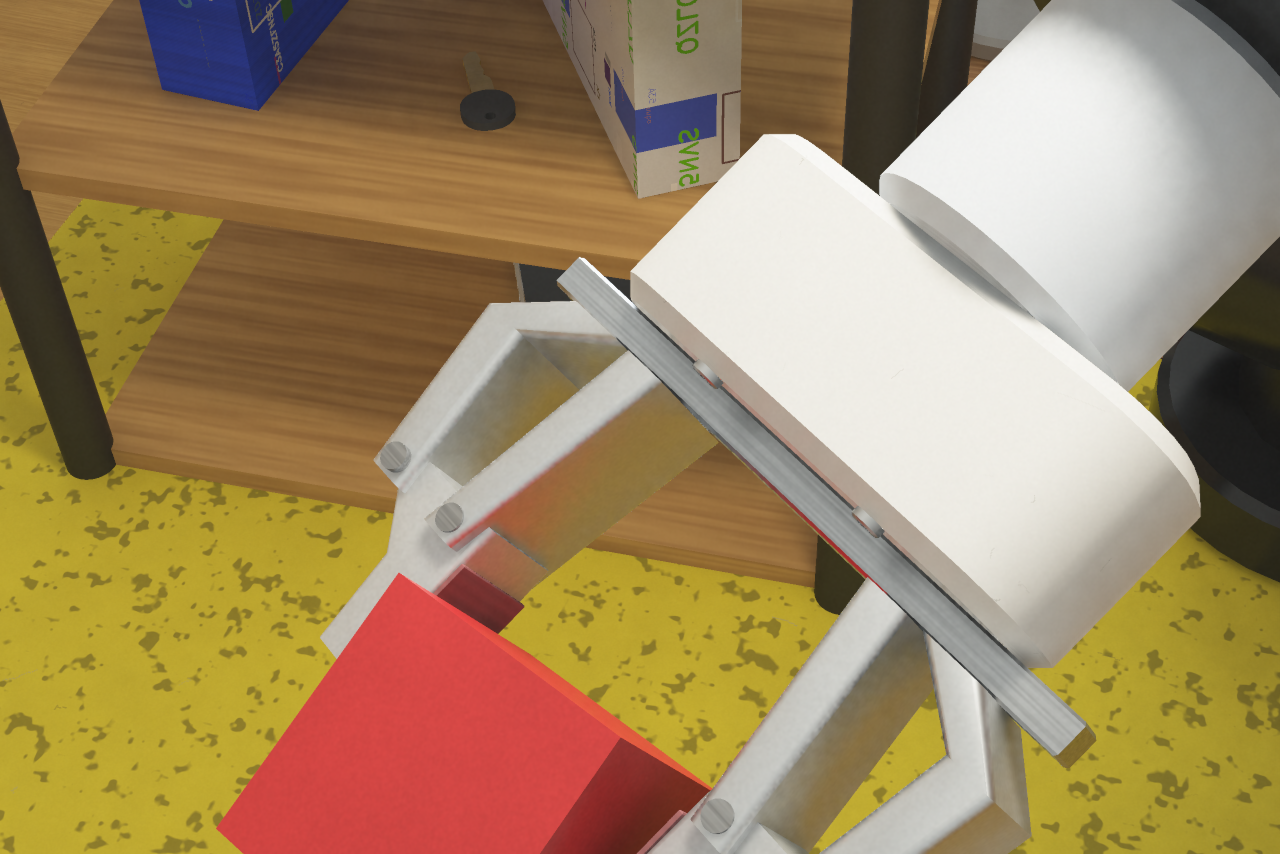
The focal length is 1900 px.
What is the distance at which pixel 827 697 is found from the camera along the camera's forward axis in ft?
0.81

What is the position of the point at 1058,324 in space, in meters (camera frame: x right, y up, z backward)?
(0.056, 0.014, -0.253)

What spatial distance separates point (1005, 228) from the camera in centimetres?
25.1

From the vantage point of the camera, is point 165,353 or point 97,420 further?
point 165,353

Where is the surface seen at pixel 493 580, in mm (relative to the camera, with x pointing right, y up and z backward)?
(-22, -23, -287)

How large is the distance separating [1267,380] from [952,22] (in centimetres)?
20.0

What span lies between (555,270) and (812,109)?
18.0cm

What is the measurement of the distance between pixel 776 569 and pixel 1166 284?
1.510 feet

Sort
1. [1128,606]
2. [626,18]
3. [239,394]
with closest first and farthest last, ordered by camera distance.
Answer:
1. [626,18]
2. [1128,606]
3. [239,394]

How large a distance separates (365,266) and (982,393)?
605 mm

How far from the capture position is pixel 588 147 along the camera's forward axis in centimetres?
65.3

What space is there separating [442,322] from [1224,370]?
31.7 cm

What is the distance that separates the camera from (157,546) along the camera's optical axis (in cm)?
73.4

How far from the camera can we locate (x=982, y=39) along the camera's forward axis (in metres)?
0.93

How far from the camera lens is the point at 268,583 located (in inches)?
28.35

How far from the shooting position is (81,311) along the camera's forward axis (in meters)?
0.83

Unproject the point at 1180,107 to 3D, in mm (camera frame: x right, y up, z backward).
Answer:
(71, 42, -250)

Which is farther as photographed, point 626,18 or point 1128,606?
point 1128,606

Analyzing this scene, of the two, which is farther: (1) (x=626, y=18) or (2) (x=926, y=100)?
(2) (x=926, y=100)

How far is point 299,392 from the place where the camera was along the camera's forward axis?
0.78 meters

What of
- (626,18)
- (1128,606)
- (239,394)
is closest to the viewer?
(626,18)

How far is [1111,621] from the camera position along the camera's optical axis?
698 mm

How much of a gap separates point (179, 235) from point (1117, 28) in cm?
66.5
